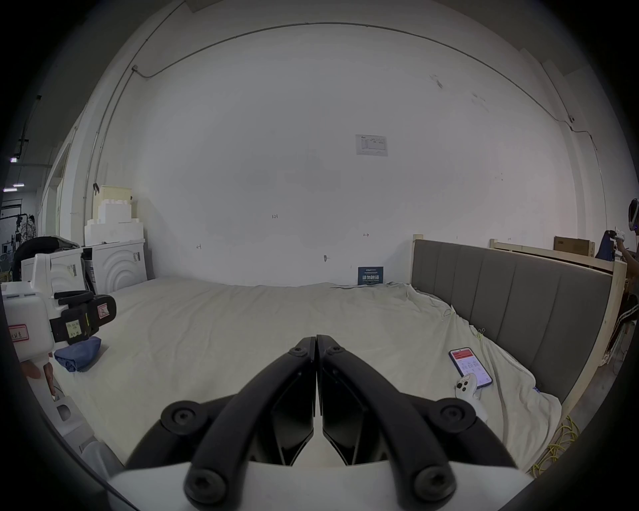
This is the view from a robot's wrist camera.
Input: Less than 300cm between the lens and point 230,193?
Output: Yep.
Input: Would point 291,206 be more than 300cm from the camera in this shot?
Output: Nope.
Input: From the viewpoint of this shot, is point 380,120 under 66cm away?
Output: Nope.
